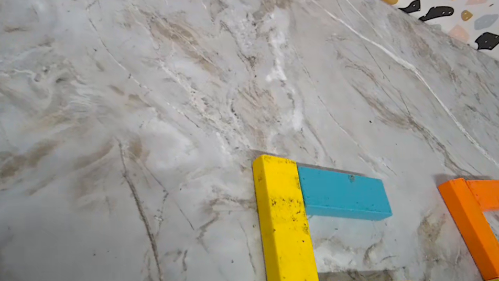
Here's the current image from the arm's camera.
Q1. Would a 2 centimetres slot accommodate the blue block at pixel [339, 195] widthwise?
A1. no

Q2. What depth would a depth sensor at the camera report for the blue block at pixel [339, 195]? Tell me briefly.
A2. 26.2 centimetres.

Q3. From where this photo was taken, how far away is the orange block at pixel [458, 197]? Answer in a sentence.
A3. I'd say 34.0 centimetres.

